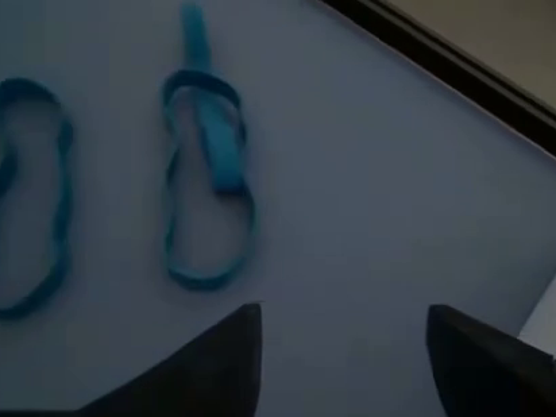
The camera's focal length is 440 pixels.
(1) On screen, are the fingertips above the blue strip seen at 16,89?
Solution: no
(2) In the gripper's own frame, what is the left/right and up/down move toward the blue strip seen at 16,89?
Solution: 194 mm to the left; 51 mm up
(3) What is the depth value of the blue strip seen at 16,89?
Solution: approx. 274 mm
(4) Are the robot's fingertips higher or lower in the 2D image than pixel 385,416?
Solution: higher
